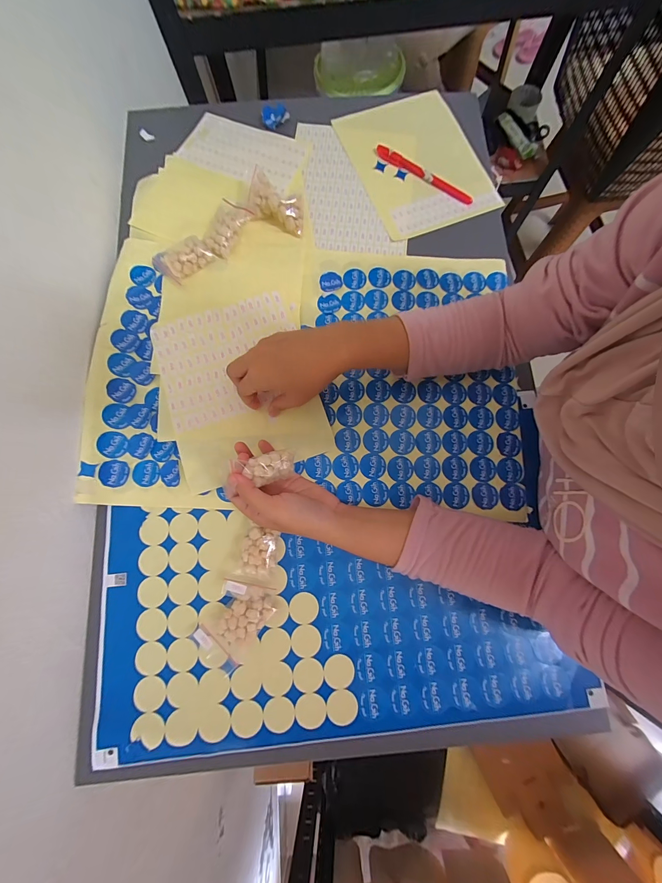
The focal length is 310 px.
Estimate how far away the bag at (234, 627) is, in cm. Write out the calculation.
Edges: (258, 594), (209, 668)
Physical span parallel to the image plane ≈ 8.5 cm
Span in pixels = √((258 − 209)² + (668 − 594)²) = 89 px
Distance from the camera = focal length × physical span / span in pixels = 310 × 8.5 / 89 = 29.6 cm
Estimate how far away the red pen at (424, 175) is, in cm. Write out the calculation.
Edges: (375, 149), (473, 201)
Physical span parallel to the image plane ≈ 14.7 cm
Span in pixels = √((473 − 375)² + (201 − 149)²) = 111 px
Distance from the camera = focal length × physical span / span in pixels = 310 × 14.7 / 111 = 41.1 cm
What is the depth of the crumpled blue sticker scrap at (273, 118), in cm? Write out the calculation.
Edges: (260, 116), (290, 116)
Physical span parallel to the image plane ≈ 4.0 cm
Span in pixels = 290 − 260 = 30 px
Distance from the camera = focal length × physical span / span in pixels = 310 × 4.0 / 30 = 41.3 cm
